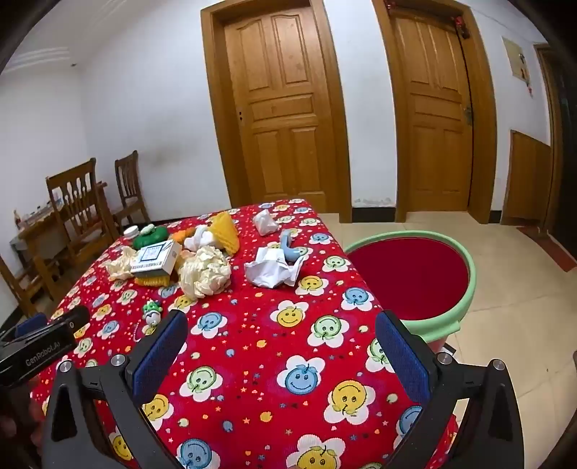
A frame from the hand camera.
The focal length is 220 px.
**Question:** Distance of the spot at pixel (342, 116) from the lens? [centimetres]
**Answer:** 130 cm.

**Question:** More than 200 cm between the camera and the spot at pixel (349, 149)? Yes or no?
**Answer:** no

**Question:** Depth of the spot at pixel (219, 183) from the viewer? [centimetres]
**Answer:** Looks like 177 cm.

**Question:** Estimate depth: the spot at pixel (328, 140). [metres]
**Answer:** Roughly 1.59 m from the viewpoint.

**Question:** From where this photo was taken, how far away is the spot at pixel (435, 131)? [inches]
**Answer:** 53 in or so.

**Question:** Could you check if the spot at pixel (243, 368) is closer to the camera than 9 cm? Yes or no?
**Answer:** no

